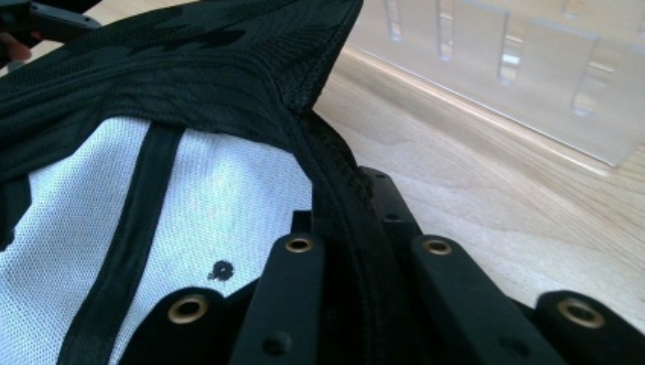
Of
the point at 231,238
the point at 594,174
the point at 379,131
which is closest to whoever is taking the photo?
the point at 231,238

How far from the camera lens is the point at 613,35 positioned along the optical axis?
0.131m

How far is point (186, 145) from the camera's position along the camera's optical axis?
179mm

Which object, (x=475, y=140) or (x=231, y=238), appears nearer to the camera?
(x=231, y=238)

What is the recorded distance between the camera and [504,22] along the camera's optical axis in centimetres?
15.8

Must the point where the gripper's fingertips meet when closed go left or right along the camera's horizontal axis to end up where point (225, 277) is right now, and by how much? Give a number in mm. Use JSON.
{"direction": "left", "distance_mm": 51}

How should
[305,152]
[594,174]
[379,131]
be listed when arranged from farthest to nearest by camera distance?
1. [379,131]
2. [594,174]
3. [305,152]

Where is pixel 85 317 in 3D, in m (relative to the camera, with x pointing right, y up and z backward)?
(-0.099, -0.057, -0.137)

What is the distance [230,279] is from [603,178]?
19.3 centimetres

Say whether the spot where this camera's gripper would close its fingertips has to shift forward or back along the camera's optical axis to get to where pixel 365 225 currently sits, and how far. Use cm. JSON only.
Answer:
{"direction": "back", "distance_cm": 3.2}

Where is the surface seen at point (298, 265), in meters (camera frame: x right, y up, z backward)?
(-0.005, -0.017, -0.067)

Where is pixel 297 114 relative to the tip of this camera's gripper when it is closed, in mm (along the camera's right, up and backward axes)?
(-18, 31, -8)

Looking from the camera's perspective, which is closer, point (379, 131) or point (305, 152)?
point (305, 152)

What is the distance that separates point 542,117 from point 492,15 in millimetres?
64

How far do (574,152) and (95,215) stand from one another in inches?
10.11

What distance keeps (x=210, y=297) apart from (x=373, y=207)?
4.7 centimetres

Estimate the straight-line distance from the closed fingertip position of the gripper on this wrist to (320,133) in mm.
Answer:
26

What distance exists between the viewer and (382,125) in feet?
0.727

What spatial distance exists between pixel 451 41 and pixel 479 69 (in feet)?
0.075

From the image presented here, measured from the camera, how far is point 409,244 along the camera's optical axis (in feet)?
0.253

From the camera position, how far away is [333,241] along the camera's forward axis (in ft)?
0.269

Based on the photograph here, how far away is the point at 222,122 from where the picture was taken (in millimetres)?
175

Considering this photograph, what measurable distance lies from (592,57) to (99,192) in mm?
240

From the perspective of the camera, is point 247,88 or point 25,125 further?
point 25,125

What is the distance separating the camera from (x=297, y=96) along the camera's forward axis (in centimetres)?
12.5

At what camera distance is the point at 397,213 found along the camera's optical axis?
3.47 inches

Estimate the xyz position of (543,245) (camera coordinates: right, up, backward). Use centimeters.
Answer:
(11.0, -3.1, -16.2)
